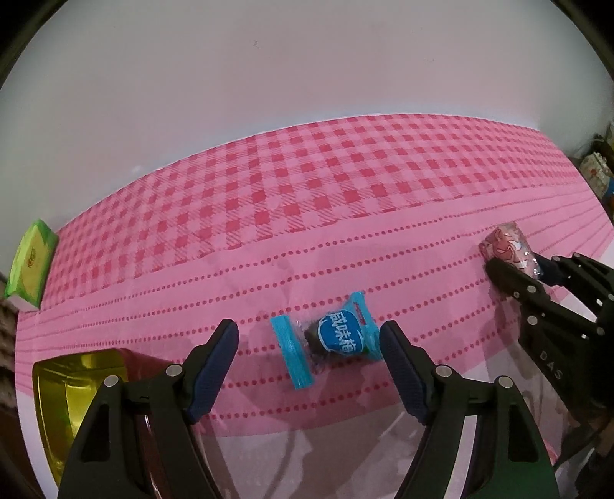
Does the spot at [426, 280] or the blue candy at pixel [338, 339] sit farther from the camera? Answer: The spot at [426, 280] is further away.
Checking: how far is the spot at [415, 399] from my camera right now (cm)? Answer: Roughly 6.6 cm.
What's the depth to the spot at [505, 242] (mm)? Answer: Depth: 126 mm.
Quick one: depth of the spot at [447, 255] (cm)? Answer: Looks like 15.6 cm.
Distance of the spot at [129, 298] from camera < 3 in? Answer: No.
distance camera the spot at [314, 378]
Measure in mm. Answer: Depth: 126 mm.
